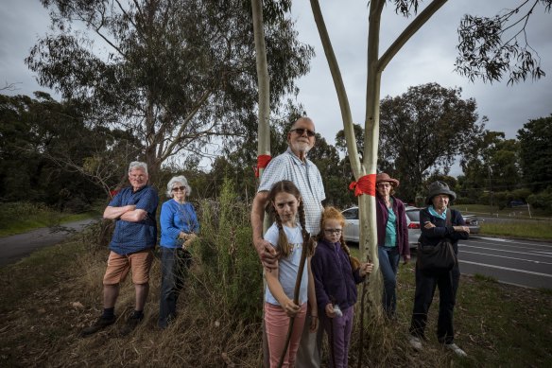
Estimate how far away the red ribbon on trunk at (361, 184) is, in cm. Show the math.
Endpoints: (349, 185), (375, 185)
Physical span ≈ 27.9 cm
Apparent span = 375 − 349 = 26 px
Focal length ≈ 280 px
Distance = focal length × physical span ÷ apparent span = 280 × 27.9 ÷ 26 = 300.5 cm
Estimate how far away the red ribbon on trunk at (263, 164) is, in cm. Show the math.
Endpoints: (270, 155), (255, 176)
Physical span ≈ 22.4 cm
Apparent span = √((270 − 255)² + (176 − 155)²) = 26 px
Distance = focal length × physical span ÷ apparent span = 280 × 22.4 ÷ 26 = 241.2 cm
